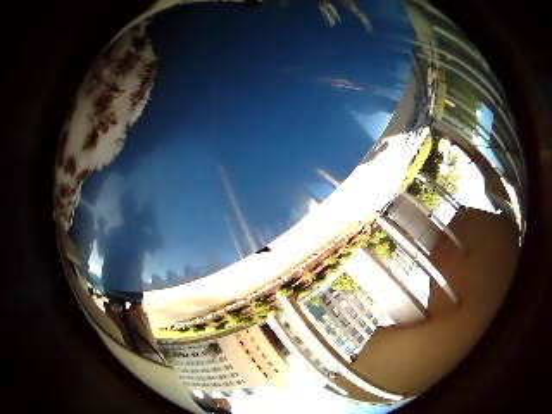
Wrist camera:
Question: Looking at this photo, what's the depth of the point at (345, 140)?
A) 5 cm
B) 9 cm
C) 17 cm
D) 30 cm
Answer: C

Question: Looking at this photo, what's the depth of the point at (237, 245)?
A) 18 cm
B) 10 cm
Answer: A

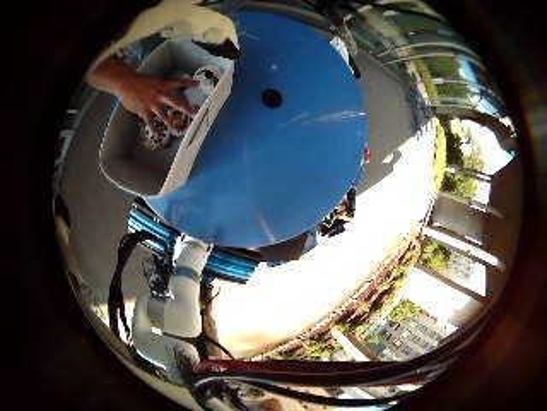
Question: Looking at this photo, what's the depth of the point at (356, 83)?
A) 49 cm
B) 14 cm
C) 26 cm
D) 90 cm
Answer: A

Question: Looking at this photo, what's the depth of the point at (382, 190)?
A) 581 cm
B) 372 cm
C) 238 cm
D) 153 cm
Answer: C

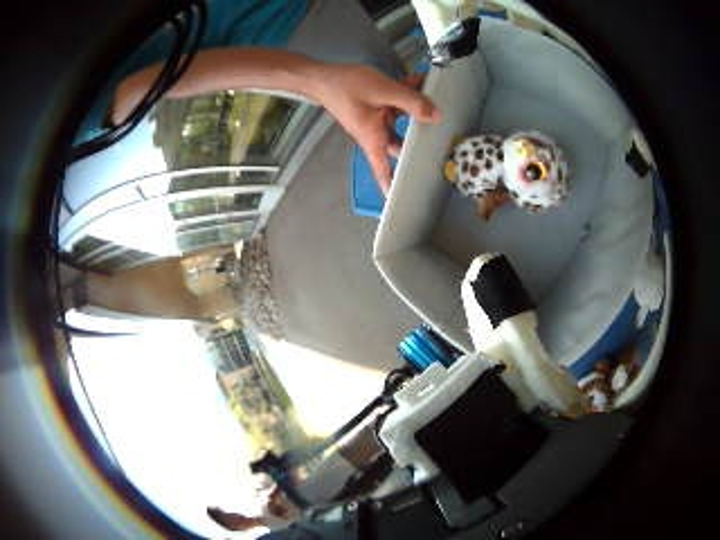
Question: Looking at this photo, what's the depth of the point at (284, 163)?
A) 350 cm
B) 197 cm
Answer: B

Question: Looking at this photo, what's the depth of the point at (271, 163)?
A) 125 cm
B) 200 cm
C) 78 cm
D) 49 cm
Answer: B

